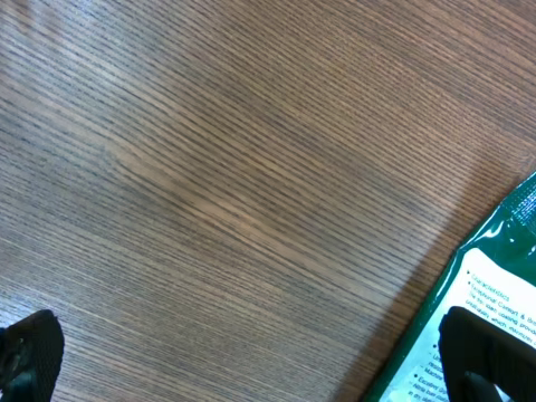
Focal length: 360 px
- hand lateral shift for the packet (cm; use signs: + is left): -12.9
- the packet forward separation from the jaw tips along the gripper's pointing direction (cm): 6.6
